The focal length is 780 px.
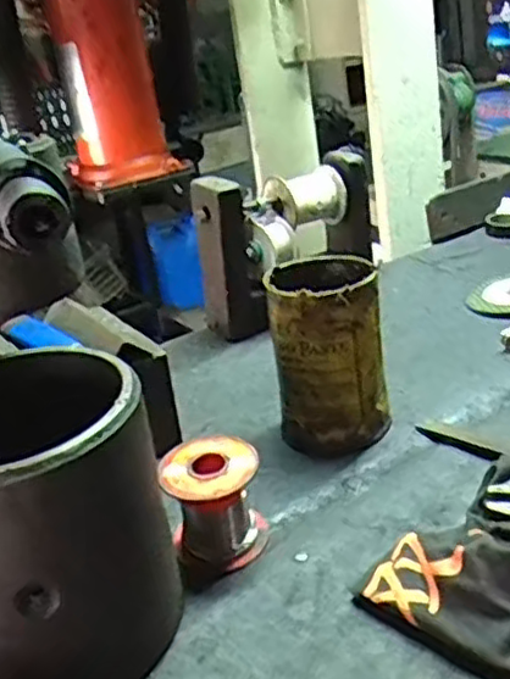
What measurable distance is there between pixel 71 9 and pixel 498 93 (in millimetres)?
1510

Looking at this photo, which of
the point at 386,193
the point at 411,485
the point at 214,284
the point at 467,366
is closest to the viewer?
the point at 411,485

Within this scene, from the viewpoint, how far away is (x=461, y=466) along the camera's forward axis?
0.485 m

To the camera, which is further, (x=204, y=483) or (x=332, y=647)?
(x=204, y=483)

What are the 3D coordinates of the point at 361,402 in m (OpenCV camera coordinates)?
(0.069, 0.041, 0.502)

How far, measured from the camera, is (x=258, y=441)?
54.2 centimetres

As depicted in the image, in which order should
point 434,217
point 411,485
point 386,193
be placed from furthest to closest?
point 386,193 > point 434,217 > point 411,485

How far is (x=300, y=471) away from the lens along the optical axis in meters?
0.504

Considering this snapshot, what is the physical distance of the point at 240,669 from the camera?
0.374 metres

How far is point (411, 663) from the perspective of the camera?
0.360 m

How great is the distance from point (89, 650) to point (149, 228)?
8.575ft

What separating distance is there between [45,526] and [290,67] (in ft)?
3.416

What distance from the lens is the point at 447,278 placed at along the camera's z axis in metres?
0.806

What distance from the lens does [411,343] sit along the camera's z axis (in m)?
0.652

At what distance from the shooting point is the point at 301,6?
1.169 m

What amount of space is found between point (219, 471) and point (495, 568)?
151mm

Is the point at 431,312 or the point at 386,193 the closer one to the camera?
the point at 431,312

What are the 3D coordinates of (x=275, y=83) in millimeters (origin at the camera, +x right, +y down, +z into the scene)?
(31, -401, 1201)

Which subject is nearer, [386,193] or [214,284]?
[214,284]

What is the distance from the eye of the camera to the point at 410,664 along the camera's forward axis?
36.0 cm

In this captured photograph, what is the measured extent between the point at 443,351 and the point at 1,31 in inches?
22.94

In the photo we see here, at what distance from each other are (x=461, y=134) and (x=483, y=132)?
1.004 m

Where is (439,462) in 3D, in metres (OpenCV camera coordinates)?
(0.118, 0.079, 0.495)
